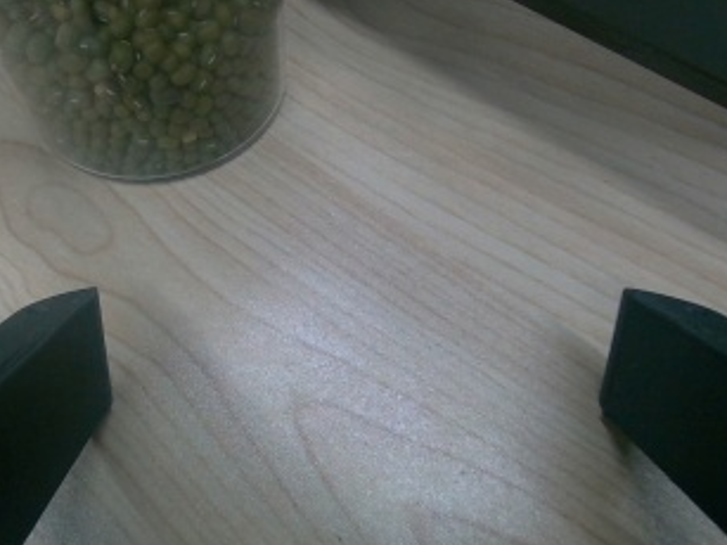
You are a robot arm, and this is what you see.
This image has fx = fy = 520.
1. From where this photo was taken, how far away is the spot at pixel 233,363? A rough figure will do.
9 cm
2. What's the distance to the spot at pixel 586,351 from the camera position? A rough figure will do.
10 cm
3. Checking: how far is the spot at pixel 211,193 from my camera right now? A rough figure will do.
11 cm
4. For this image, determine the depth of the spot at pixel 453,31. A rough figure will do.
14 cm
5. I need to know if the spot at pixel 581,368 is closer than 20 cm to the camera. True or false?
True
6. Report the depth value at the spot at pixel 126,207. A rough figure will do.
10 cm
7. Guess how far the spot at pixel 131,254 is from the lens. A rough figure will do.
10 cm
